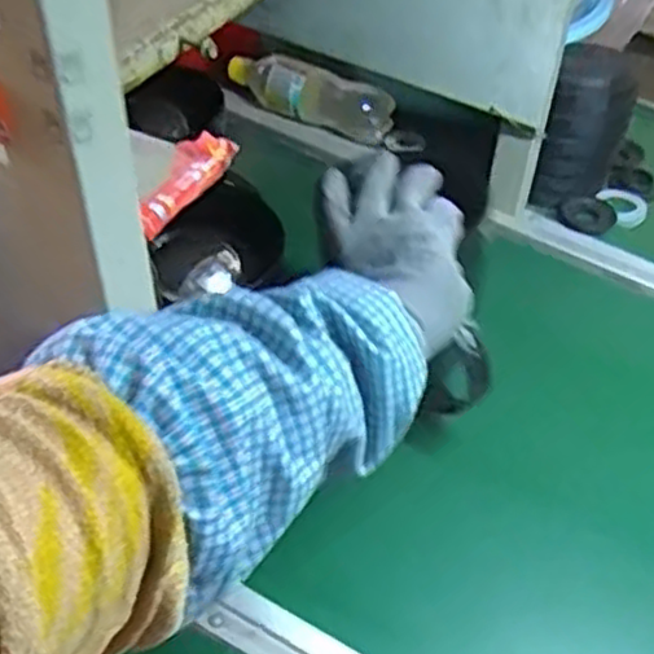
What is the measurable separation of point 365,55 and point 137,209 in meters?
0.618

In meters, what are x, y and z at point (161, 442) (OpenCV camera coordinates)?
(-0.062, 0.044, 0.328)

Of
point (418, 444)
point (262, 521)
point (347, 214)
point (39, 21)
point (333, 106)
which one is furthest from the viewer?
point (333, 106)

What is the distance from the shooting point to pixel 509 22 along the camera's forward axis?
0.833 m

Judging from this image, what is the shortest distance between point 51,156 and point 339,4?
2.137 ft

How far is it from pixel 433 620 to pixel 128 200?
0.395 meters

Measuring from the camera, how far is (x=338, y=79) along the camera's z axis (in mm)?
1070

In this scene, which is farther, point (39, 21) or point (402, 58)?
point (402, 58)

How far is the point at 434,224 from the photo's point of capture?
561 millimetres

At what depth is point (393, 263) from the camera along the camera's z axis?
1.787ft

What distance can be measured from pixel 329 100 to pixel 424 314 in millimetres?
577

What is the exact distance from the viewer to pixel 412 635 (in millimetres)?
614

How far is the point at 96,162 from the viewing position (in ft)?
1.168

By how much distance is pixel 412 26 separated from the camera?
0.905m

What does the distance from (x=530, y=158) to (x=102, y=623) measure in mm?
746

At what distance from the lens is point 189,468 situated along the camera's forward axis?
338 mm

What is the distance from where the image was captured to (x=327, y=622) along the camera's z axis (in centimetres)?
62.1

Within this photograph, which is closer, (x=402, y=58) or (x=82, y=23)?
(x=82, y=23)

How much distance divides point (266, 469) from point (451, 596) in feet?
1.018

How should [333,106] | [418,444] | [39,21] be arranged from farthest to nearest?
[333,106] > [418,444] > [39,21]

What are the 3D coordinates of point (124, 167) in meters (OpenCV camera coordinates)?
(-0.083, -0.065, 0.373)

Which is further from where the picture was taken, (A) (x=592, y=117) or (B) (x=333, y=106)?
(B) (x=333, y=106)

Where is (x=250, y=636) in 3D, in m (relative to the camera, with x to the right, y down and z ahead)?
(-0.054, 0.219, 0.600)
